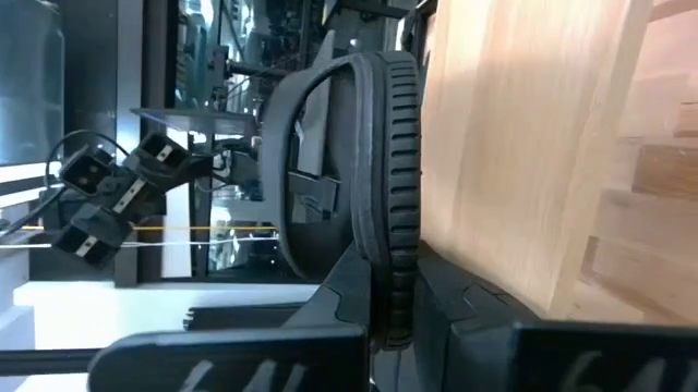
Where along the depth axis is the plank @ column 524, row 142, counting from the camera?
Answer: 19.5 cm.
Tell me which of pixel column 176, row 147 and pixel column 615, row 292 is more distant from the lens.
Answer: Pixel column 176, row 147.
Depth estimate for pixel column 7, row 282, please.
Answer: 307.2 cm.
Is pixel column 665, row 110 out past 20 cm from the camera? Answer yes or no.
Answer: Yes.
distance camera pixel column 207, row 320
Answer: 336.9 cm.
